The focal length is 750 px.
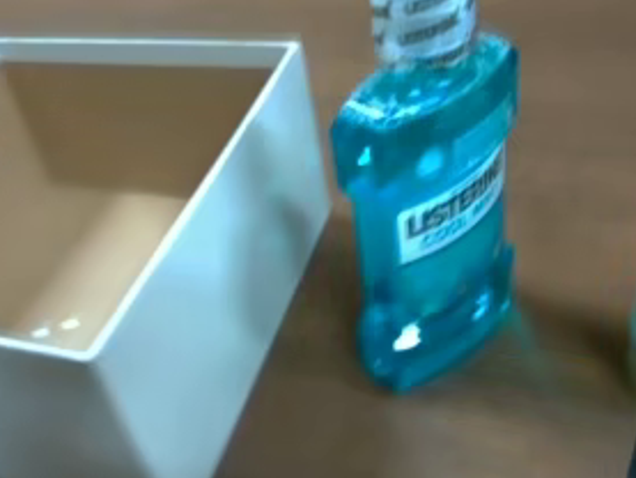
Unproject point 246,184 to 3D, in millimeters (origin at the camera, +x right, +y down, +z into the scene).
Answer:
(-28, -21, 290)

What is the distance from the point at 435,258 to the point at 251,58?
5.39 inches

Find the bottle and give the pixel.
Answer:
(428, 198)

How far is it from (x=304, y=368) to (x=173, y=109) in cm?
15.4

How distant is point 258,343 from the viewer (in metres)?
0.32

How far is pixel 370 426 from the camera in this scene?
30.4 centimetres

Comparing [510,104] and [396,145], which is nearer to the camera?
[396,145]

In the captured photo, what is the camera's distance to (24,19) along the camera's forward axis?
683 mm

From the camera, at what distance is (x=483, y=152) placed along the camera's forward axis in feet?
0.83

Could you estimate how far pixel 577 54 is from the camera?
19.31 inches

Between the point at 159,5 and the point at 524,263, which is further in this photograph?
the point at 159,5

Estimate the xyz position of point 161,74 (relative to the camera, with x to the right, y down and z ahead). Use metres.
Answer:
(-0.080, -0.084, 0.373)

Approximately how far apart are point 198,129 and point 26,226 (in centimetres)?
12.3

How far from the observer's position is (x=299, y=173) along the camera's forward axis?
0.35 metres

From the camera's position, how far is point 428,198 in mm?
253

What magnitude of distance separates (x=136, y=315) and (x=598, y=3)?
453 mm

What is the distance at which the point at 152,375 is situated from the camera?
0.24 meters

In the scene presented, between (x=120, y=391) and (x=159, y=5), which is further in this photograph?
(x=159, y=5)
